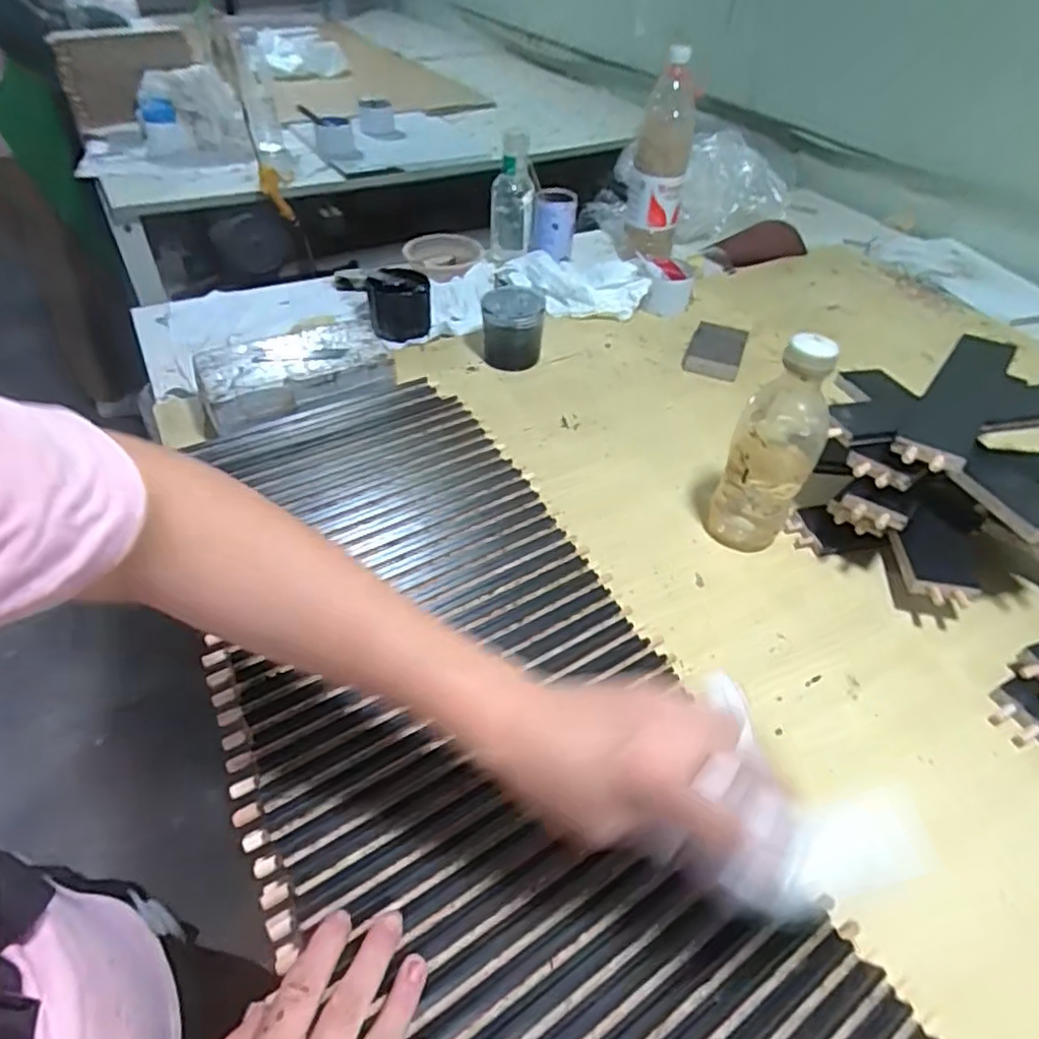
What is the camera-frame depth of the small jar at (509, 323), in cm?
85.1
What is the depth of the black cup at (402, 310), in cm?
91.2
